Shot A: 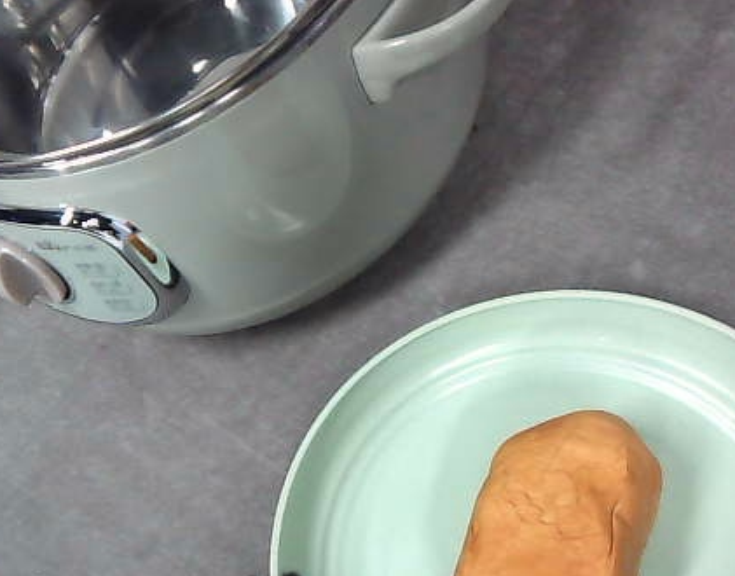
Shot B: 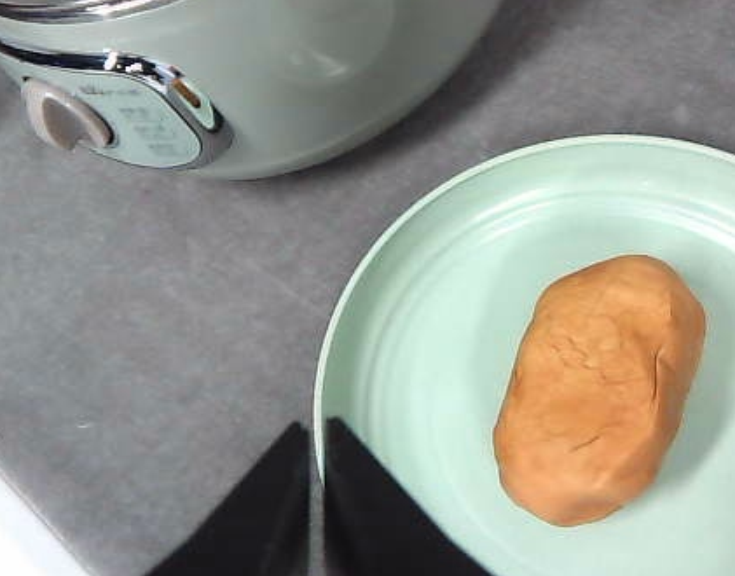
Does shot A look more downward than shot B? No
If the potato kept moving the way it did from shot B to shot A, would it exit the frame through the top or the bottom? The bottom
